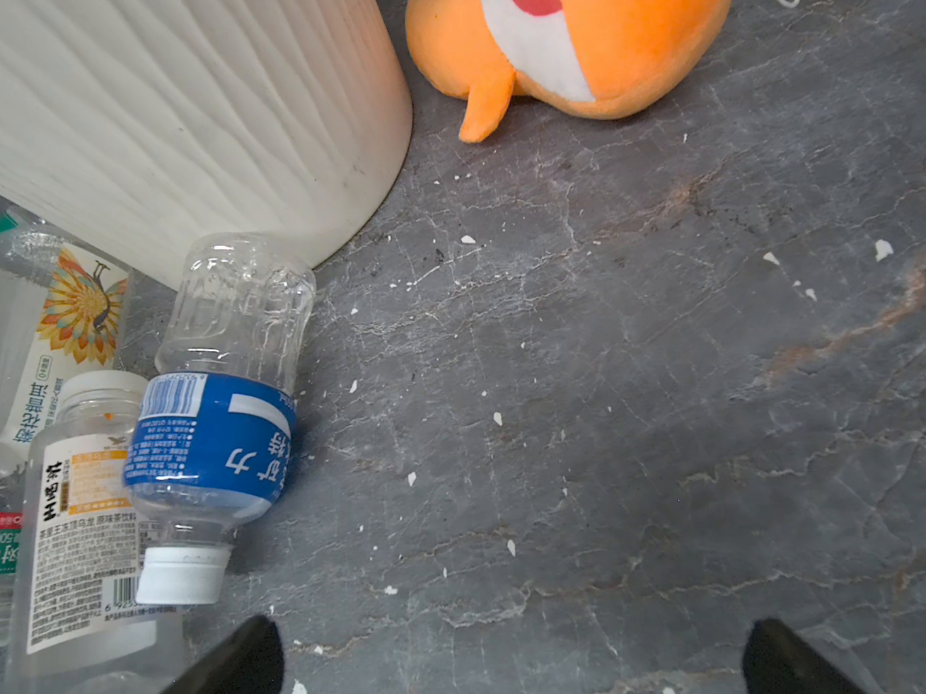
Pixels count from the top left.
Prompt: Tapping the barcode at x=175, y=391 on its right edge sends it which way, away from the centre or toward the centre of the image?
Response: away from the centre

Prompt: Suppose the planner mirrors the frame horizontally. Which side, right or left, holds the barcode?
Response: right

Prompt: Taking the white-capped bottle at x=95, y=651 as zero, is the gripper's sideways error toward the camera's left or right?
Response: right

